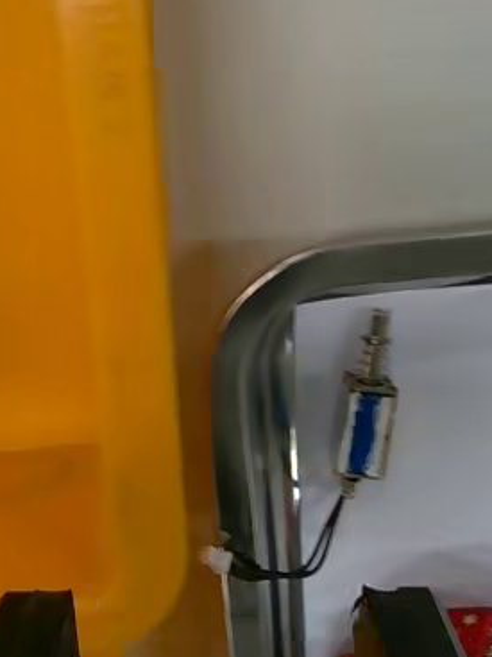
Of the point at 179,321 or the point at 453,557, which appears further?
the point at 453,557

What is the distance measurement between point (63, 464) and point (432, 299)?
12.3 cm

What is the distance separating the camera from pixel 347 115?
0.197 m

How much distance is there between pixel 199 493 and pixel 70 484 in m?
0.045

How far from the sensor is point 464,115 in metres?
0.201

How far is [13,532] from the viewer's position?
0.614 feet

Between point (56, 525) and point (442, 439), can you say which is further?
point (442, 439)

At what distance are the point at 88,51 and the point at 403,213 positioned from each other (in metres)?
0.116

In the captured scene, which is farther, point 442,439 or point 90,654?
point 442,439

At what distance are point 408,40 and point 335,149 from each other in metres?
0.036

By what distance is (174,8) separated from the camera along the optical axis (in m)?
0.182

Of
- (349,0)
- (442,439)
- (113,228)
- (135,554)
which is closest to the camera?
(113,228)

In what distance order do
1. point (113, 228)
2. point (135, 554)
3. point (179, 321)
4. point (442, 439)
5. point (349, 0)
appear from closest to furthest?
point (113, 228) < point (135, 554) < point (349, 0) < point (179, 321) < point (442, 439)

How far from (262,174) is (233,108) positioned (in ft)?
0.067

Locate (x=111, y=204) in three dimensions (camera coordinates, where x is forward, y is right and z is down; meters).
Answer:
(0.131, -0.025, -0.023)

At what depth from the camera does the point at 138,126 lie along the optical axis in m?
0.127

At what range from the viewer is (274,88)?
0.192m

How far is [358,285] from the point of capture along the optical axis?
0.185 meters

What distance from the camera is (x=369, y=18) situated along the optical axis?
0.189 metres

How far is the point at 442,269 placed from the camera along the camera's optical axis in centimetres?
18.6

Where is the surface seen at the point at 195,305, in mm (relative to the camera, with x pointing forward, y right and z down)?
(211, -15, -7)

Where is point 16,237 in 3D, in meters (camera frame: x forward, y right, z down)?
(0.196, -0.065, -0.026)

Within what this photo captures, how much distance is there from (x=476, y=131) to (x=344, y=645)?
18.1 cm
